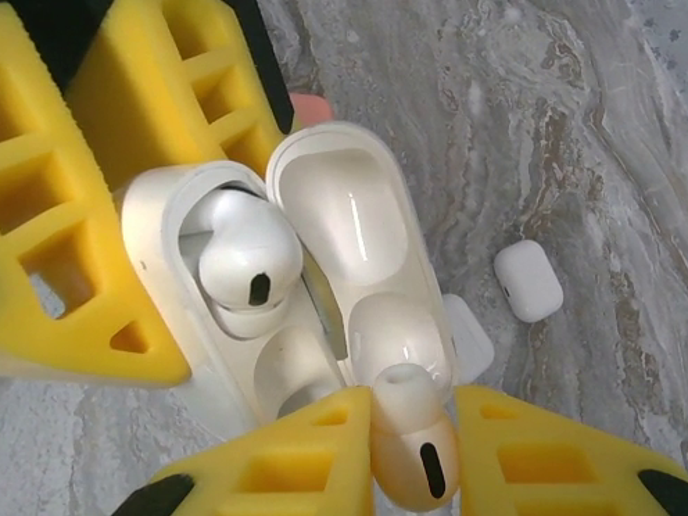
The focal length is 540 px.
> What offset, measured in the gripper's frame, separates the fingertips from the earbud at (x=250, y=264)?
left: 0.023 meters, then up: 0.032 meters, then back: 0.003 meters
